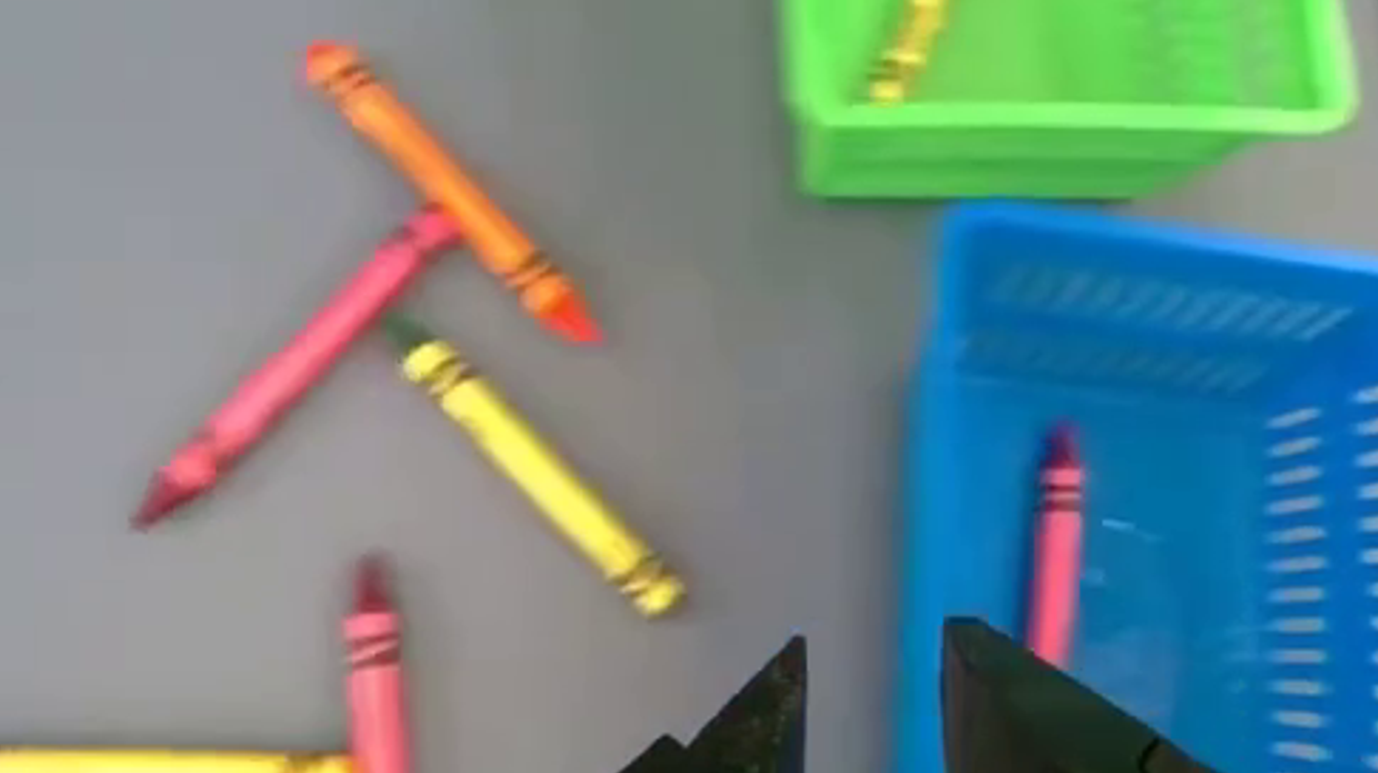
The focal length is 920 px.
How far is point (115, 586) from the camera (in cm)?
18.8
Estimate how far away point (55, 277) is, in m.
0.20
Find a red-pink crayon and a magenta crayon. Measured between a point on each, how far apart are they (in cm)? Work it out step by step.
Red-pink crayon: at (271, 387), depth ~ 19.3 cm
Magenta crayon: at (1061, 470), depth ~ 21.2 cm
Offset in the image plane ~ 17.3 cm
Depth offset = 21.2 - 19.3 = 1.9 cm
Distance = sqrt(offset in the image plane**2 + depth offset**2) = sqrt(17.3**2 + 1.9**2) = 17.4 cm
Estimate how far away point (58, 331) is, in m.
0.20
